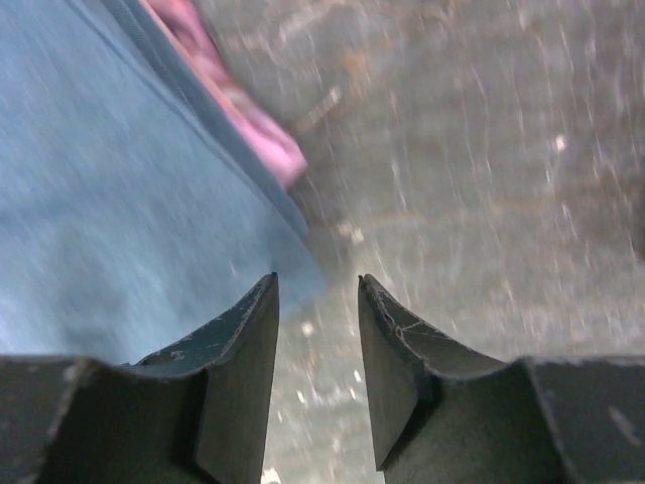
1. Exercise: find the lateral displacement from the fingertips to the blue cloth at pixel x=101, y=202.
Left by 97 millimetres.
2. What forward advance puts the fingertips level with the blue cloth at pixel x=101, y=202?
Approx. 44 millimetres.
